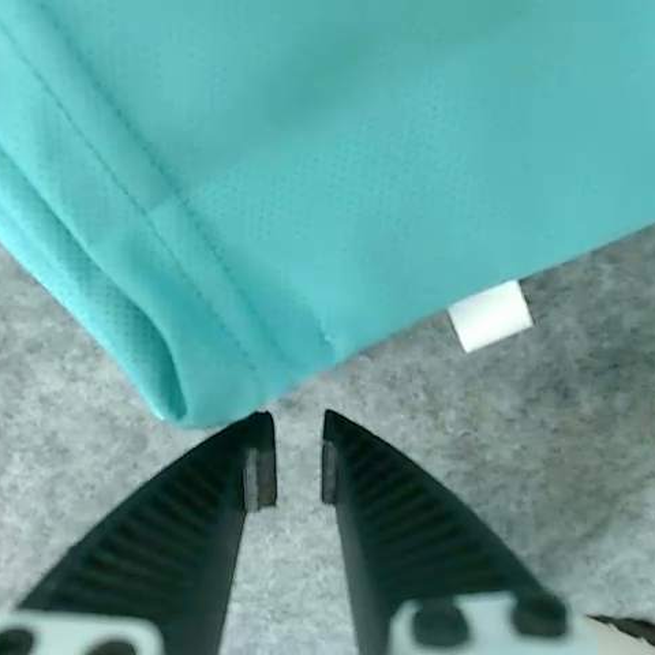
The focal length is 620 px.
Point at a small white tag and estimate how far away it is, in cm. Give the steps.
Location: (490, 318)
Edges: (455, 331), (526, 301)
Apparent size = sqrt((526 - 455)^2 + (331 - 301)^2) = 77 px
Physical size ≈ 1.5 cm
Depth = focal length * physical size / apparent size = 620 * 1.5 / 77 = 12.1 cm
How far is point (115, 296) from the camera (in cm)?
11.4
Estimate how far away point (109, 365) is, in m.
0.12
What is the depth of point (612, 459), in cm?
15.8
